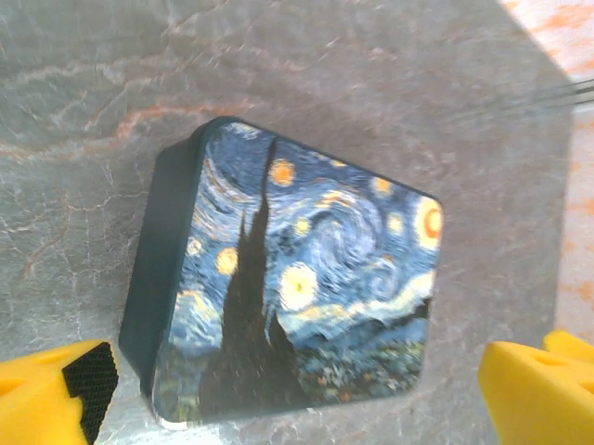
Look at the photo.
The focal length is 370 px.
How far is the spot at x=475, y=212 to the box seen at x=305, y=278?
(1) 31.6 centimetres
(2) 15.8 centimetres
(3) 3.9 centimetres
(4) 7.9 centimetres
1
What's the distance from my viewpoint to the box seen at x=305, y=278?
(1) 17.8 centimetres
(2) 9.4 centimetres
1
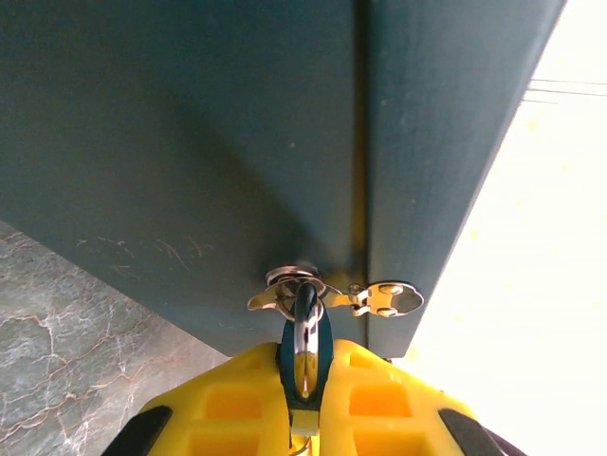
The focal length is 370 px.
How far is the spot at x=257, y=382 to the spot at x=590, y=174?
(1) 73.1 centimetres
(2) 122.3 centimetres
1
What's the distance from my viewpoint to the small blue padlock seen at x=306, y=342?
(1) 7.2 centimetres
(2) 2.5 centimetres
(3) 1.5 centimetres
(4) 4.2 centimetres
1
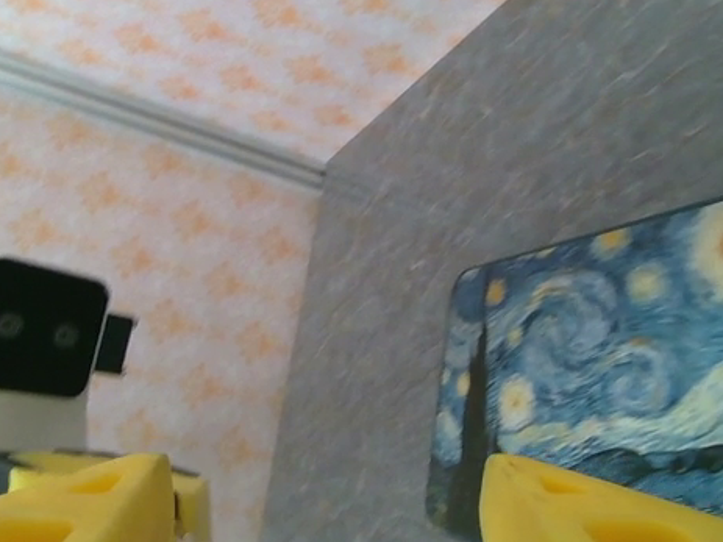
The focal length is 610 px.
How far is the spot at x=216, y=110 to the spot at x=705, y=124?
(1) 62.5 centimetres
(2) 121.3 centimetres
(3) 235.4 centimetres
1
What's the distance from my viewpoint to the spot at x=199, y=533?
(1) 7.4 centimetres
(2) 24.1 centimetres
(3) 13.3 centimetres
3
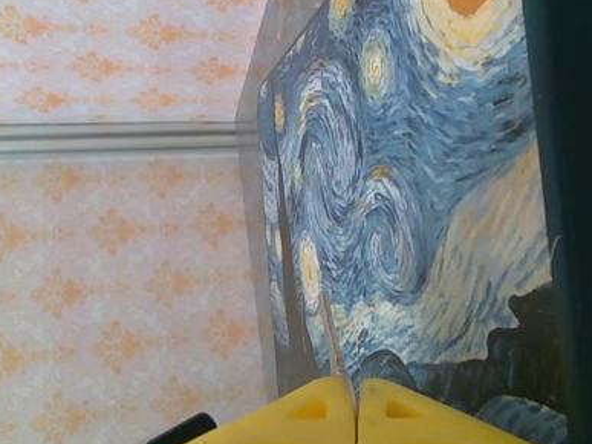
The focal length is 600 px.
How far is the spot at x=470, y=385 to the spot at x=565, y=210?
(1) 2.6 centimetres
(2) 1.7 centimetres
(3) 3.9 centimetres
3
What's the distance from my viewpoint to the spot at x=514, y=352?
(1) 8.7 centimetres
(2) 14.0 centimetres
1
